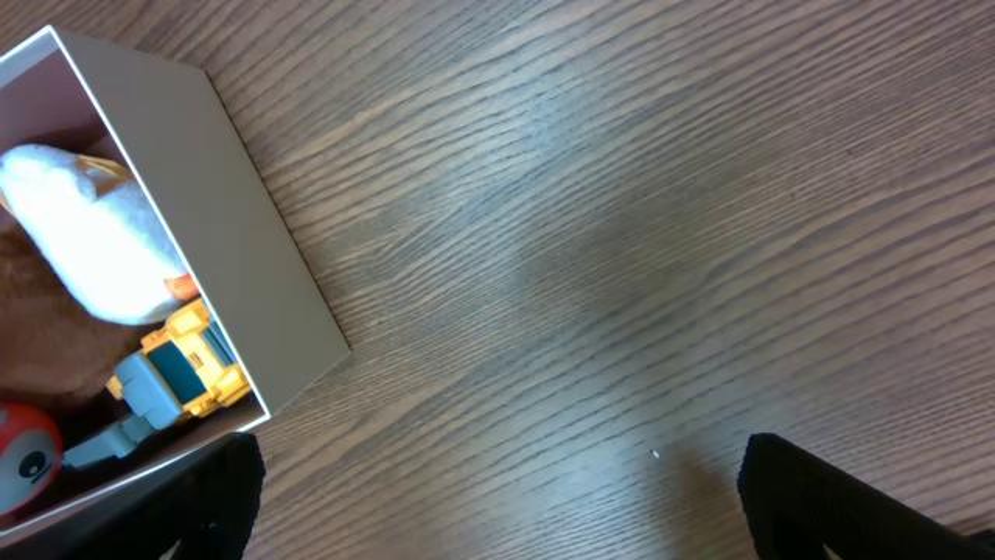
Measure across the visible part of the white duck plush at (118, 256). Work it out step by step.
Physical size ≈ 11.1 cm
Edge pixels: (32, 145), (166, 317)
Size in the image = √((166 − 32)² + (317 − 145)²) = 218 px
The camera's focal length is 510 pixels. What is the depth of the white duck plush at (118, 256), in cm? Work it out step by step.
Distance from the camera = focal length × physical size / size in the image = 510 × 11.1 / 218 = 26.0 cm
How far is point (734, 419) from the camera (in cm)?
28.9
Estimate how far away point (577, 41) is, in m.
0.27
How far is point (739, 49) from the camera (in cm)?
25.4
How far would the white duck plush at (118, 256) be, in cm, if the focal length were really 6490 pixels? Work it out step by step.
Distance from the camera = focal length × physical size / size in the image = 6490 × 11.1 / 218 = 330.5 cm
